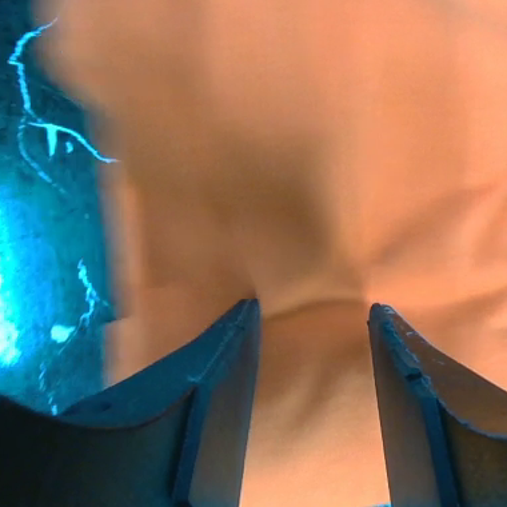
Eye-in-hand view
### Determine how far the end effector tips are from the orange cloth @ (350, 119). Give it in centimetres. Reply in plain English.
The orange cloth is located 6.0 cm from the end effector's fingertips.

